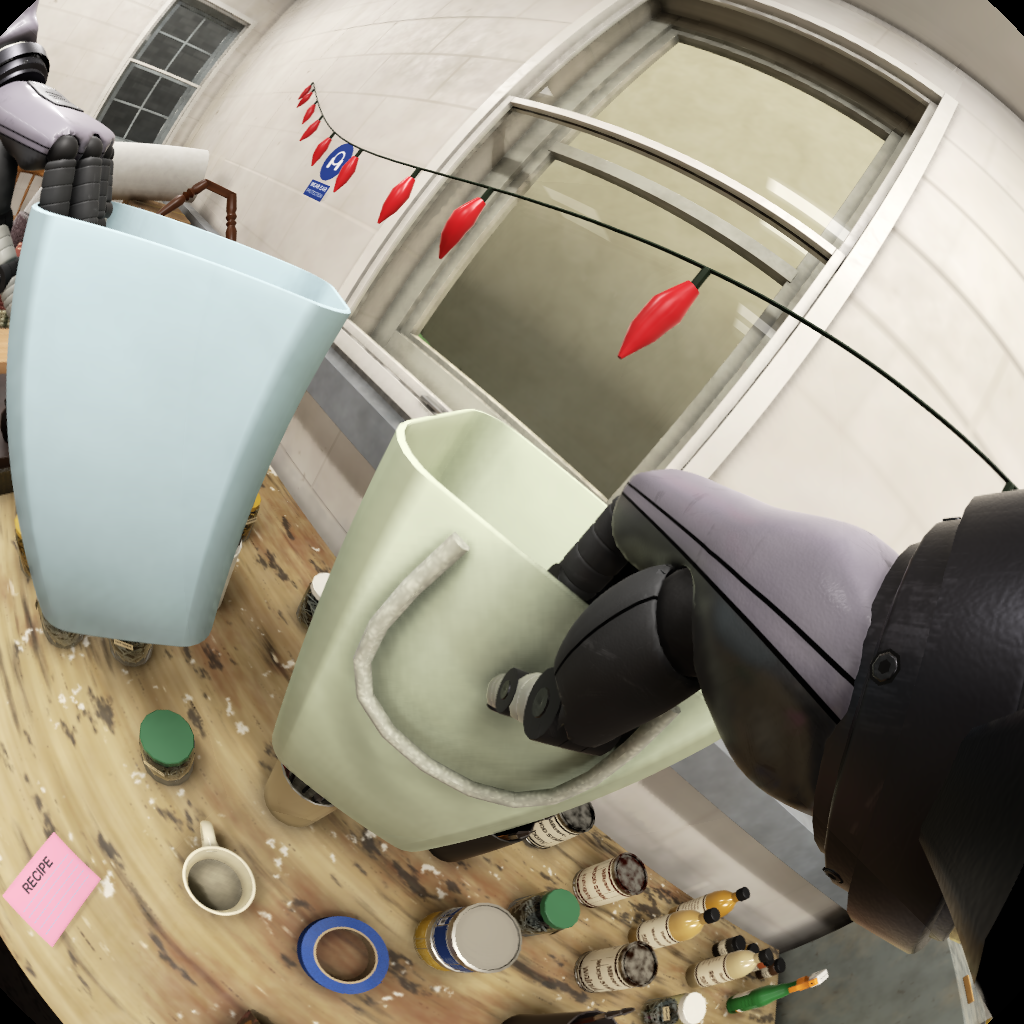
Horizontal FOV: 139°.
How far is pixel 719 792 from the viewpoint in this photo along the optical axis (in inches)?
24.09

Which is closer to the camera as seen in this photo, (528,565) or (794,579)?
(794,579)

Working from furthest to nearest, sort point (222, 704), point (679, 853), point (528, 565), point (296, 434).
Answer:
point (296, 434) > point (679, 853) > point (222, 704) > point (528, 565)

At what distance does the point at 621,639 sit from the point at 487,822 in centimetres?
20.9

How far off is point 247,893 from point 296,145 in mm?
2021

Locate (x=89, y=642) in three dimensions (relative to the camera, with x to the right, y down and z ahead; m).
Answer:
(-0.604, 0.187, 0.363)

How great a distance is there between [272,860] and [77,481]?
0.502m

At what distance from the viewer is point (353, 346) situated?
3.003ft

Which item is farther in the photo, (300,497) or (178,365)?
(300,497)

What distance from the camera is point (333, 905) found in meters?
0.336

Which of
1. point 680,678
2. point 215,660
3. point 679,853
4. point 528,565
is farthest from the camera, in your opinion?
point 679,853

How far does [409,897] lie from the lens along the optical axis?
40.3 centimetres

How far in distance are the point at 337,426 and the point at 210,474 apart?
74.1 centimetres

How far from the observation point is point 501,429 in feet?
0.833

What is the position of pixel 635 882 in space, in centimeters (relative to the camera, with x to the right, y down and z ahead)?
(21.3, 63.8, 50.5)

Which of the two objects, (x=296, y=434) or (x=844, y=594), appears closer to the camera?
(x=844, y=594)

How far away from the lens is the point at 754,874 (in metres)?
0.639

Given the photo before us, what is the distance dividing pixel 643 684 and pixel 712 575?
2.6 cm

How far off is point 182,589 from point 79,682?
1.298 feet

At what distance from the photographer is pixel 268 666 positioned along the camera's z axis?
22.72 inches

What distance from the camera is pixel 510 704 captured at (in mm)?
125

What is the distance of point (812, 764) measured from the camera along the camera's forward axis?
0.037 meters

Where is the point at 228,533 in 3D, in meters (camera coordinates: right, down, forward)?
(-0.184, 0.014, 0.231)
